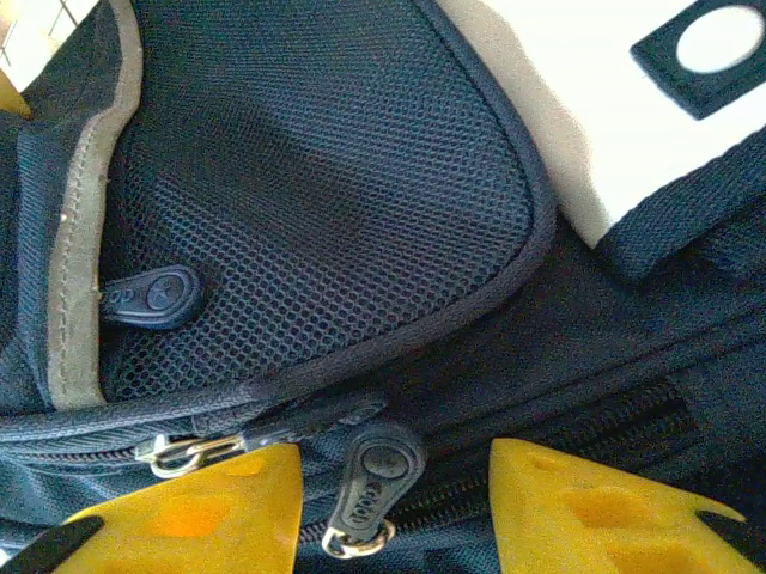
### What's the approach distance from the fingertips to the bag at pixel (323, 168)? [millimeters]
53 millimeters

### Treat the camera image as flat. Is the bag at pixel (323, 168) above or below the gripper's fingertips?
above

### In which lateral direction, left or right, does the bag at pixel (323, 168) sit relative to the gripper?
left

